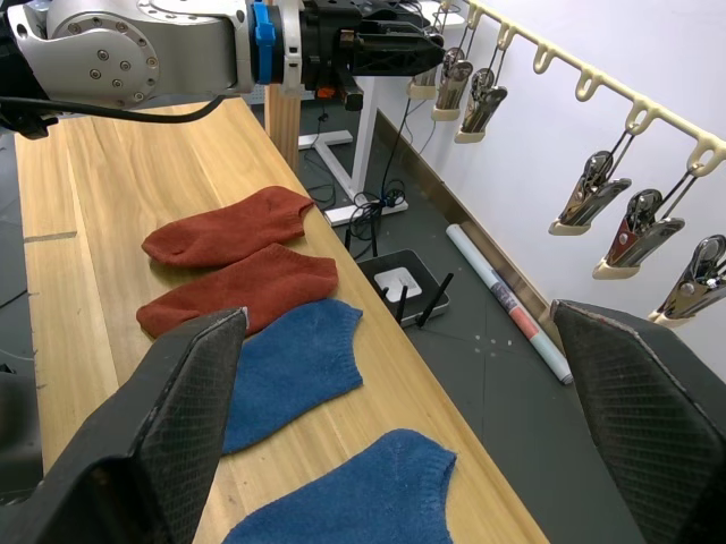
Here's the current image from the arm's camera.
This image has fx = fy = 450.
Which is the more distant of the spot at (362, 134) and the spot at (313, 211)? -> the spot at (362, 134)
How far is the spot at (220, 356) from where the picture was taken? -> 89 millimetres
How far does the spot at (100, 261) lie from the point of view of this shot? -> 446 millimetres
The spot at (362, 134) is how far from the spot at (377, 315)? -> 1105 millimetres
